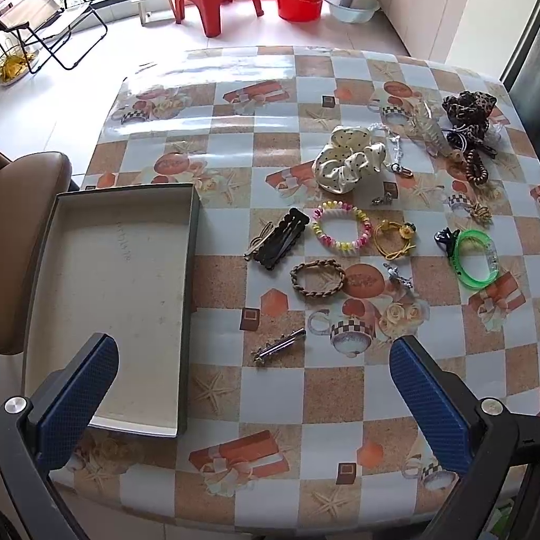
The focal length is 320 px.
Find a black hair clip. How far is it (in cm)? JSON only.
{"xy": [281, 238], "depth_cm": 37.9}
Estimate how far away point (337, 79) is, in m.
0.482
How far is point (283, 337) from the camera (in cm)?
33.7
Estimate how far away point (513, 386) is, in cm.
27.8
